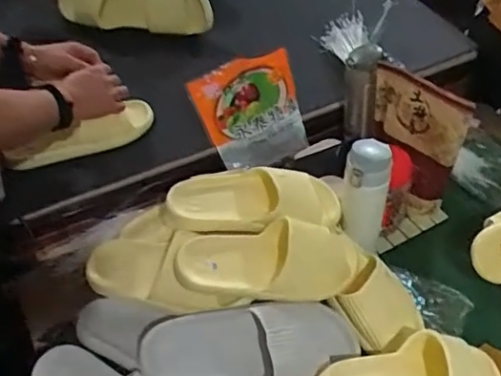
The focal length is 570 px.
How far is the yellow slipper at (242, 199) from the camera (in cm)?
83.5
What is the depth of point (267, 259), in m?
0.742
